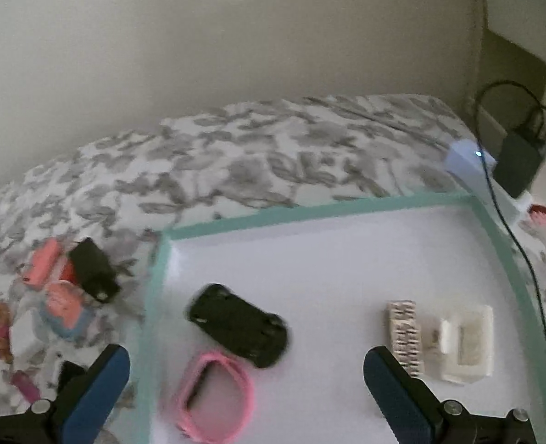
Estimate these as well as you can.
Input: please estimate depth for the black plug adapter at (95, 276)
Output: 0.201 meters
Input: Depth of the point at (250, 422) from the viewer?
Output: 0.146 meters
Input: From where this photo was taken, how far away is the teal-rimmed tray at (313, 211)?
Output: 0.228 meters
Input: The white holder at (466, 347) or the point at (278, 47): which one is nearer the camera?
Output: The white holder at (466, 347)
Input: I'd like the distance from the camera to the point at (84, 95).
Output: 0.429 meters
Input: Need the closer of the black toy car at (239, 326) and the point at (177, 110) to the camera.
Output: The black toy car at (239, 326)
